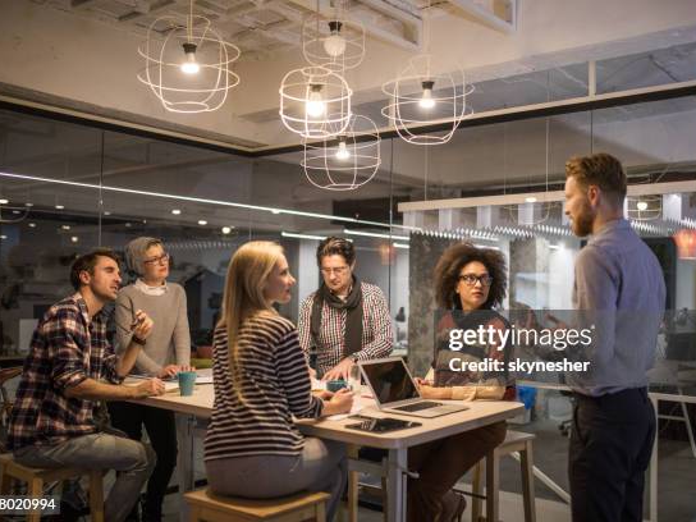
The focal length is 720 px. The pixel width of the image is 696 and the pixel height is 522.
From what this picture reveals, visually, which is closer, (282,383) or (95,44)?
(282,383)

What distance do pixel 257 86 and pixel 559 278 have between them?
3013mm

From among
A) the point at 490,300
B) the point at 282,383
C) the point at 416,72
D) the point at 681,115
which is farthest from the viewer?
the point at 416,72

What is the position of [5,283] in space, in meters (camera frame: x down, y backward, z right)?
(0.14, -4.67, -2.19)

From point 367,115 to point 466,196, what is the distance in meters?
1.91

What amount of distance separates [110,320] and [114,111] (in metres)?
1.79

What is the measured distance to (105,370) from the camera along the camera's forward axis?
11.1 ft

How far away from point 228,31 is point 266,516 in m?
3.97

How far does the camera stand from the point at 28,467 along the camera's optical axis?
10.1ft

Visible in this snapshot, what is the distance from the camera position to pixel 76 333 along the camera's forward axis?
312 cm

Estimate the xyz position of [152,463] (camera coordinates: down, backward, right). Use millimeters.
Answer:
(976, -3505, -939)

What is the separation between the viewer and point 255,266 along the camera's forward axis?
2.56 metres

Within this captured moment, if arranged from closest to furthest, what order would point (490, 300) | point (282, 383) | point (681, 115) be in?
point (282, 383) < point (490, 300) < point (681, 115)

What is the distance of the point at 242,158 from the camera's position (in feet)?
20.9

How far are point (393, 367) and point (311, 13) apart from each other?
2.75 meters

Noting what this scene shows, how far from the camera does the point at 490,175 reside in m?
4.86

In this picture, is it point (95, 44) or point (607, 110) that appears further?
point (95, 44)

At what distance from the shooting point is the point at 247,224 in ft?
20.2

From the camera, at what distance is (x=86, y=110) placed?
5.24 meters

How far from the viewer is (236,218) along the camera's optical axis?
240 inches

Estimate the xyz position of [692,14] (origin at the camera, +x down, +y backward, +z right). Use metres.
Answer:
(-1.26, -3.68, 1.77)

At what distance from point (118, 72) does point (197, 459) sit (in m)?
2.95
